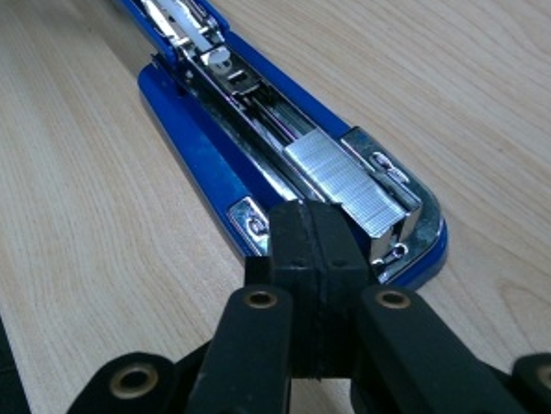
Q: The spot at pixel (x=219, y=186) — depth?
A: 134 mm.
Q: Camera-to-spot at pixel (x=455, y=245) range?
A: 128 mm.
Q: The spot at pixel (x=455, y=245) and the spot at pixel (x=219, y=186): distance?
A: 78 mm.
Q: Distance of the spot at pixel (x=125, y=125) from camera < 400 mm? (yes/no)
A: Yes.
